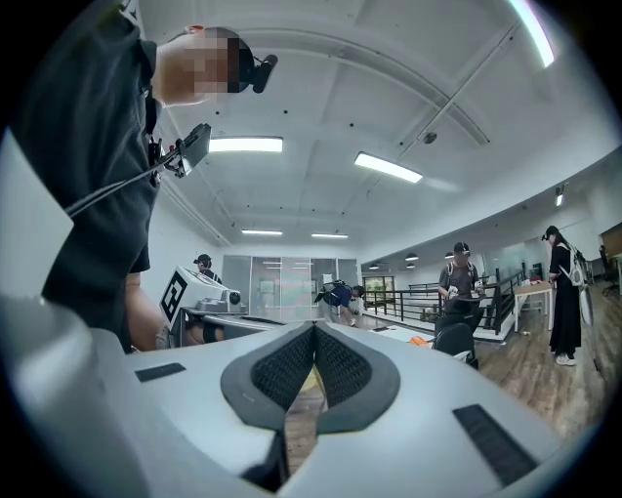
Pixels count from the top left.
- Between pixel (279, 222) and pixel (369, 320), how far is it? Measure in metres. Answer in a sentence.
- distance from pixel (369, 320) to pixel (279, 222) is roughly 4.6 metres
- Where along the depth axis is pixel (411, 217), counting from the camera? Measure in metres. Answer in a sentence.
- The image puts pixel (411, 217) at a depth of 3.5 metres.
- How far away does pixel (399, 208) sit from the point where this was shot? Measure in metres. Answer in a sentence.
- Pixel (399, 208) sits 3.9 metres from the camera.
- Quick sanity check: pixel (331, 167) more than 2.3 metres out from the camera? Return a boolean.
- true
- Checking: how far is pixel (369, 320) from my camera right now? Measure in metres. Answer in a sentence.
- Pixel (369, 320) has a depth from the camera of 4.4 metres.
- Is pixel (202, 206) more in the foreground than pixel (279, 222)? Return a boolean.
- true
